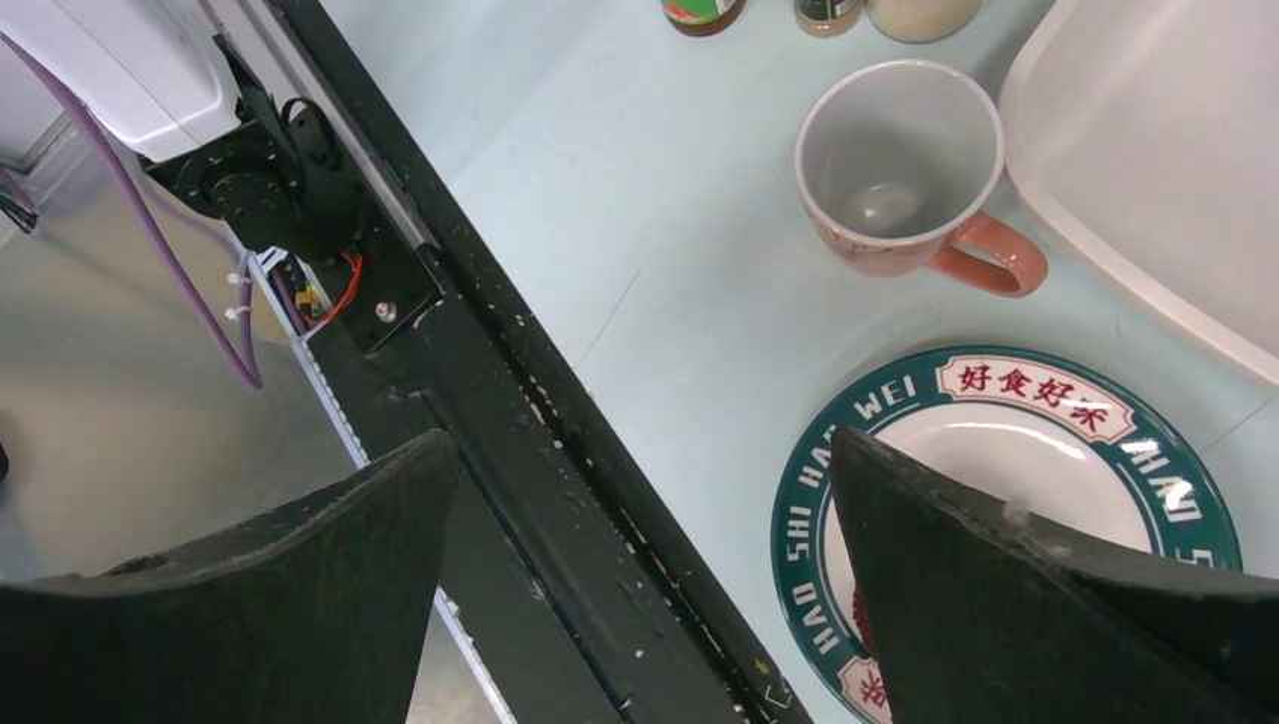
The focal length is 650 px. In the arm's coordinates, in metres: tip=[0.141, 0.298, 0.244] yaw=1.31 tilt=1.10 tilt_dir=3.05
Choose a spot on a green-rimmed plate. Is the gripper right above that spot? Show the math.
Green-rimmed plate: pixel (905, 409)
Going straight down, the gripper lands at: (773, 468)
Offset right in the picture ≈ 0.071 m
Offset up in the picture ≈ 0.029 m
Picture right, in the arm's axes = (cos(yaw), sin(yaw)) = (cos(1.31), sin(1.31)) = (0.258, 0.966)
Picture up, in the arm's axes = (-sin(yaw), cos(yaw)) = (-0.966, 0.258)
Move = offset right × picture right + offset up × picture up = 0.071 × (0.258, 0.966) + 0.029 × (-0.966, 0.258) = (-0.010, 0.076) m
Goal = tip + move = (0.141, 0.298) + (-0.010, 0.076) = (0.131, 0.374) m
Distance to move = √((-0.010)² + 0.076²) = 0.077 m
Lined up (within 0.02 m)? 0.077 ≥ 0.02, so no
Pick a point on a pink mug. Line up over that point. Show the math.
Pink mug: pixel (899, 168)
Going straight down, the gripper lands at: (773, 468)
Offset right in the picture ≈ 0.075 m
Offset up in the picture ≈ 0.152 m
Picture right, in the arm's axes = (cos(yaw), sin(yaw)) = (cos(1.31), sin(1.31)) = (0.258, 0.966)
Picture up, in the arm's axes = (-sin(yaw), cos(yaw)) = (-0.966, 0.258)
Move = offset right × picture right + offset up × picture up = 0.075 × (0.258, 0.966) + 0.152 × (-0.966, 0.258) = (-0.127, 0.112) m
Goal = tip + move = (0.141, 0.298) + (-0.127, 0.112) = (0.014, 0.410) m
Distance to move = √((-0.127)² + 0.112²) = 0.169 m
Already lined up (within 0.02 m)? 0.169 ≥ 0.02, so no
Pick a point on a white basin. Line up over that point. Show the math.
White basin: pixel (1148, 168)
Going straight down, the gripper lands at: (773, 468)
Offset right in the picture ≈ 0.195 m
Offset up in the picture ≈ 0.147 m
Picture right, in the arm's axes = (cos(yaw), sin(yaw)) = (cos(1.31), sin(1.31)) = (0.258, 0.966)
Picture up, in the arm's axes = (-sin(yaw), cos(yaw)) = (-0.966, 0.258)
Move = offset right × picture right + offset up × picture up = 0.195 × (0.258, 0.966) + 0.147 × (-0.966, 0.258) = (-0.092, 0.226) m
Goal = tip + move = (0.141, 0.298) + (-0.092, 0.226) = (0.049, 0.524) m
Distance to move = √((-0.092)² + 0.226²) = 0.244 m
Already lined up (within 0.02 m)? 0.244 ≥ 0.02, so no
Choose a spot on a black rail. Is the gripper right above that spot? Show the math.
Black rail: pixel (499, 379)
Going straight down, the gripper lands at: (773, 468)
Offset right in the picture ≈ -0.171 m
Offset up in the picture ≈ 0.059 m
Picture right, in the arm's axes = (cos(yaw), sin(yaw)) = (cos(1.31), sin(1.31)) = (0.258, 0.966)
Picture up, in the arm's axes = (-sin(yaw), cos(yaw)) = (-0.966, 0.258)
Move = offset right × picture right + offset up × picture up = -0.171 × (0.258, 0.966) + 0.059 × (-0.966, 0.258) = (-0.101, -0.150) m
Goal = tip + move = (0.141, 0.298) + (-0.101, -0.150) = (0.040, 0.148) m
Distance to move = √((-0.101)² + (-0.150)²) = 0.181 m
Lined up (within 0.02 m)? 0.181 ≥ 0.02, so no
